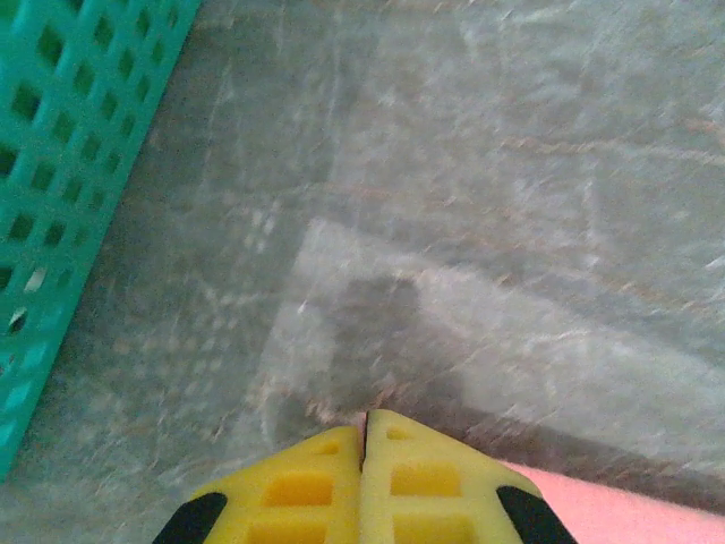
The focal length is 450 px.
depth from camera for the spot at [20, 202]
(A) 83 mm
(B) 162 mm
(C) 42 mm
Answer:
(A)
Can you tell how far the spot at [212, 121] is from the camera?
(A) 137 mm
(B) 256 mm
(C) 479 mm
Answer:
(A)
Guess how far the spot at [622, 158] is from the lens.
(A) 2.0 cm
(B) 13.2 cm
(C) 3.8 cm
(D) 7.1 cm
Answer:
(B)
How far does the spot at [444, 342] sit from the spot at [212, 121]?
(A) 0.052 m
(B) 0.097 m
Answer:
(B)
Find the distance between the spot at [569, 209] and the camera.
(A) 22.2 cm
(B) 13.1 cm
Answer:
(B)
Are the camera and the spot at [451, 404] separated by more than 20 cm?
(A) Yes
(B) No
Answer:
(B)
